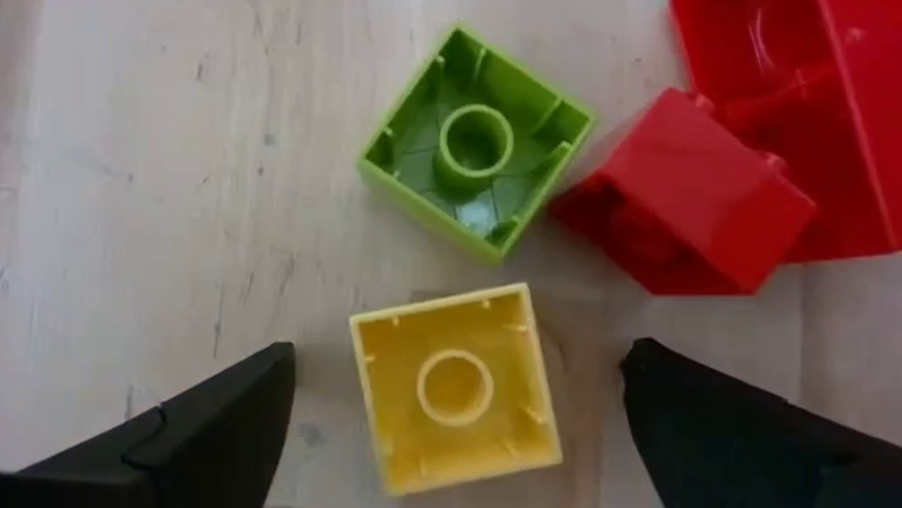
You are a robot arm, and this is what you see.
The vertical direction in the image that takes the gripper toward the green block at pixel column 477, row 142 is up.
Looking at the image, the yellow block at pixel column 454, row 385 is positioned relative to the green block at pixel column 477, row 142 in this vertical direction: down.
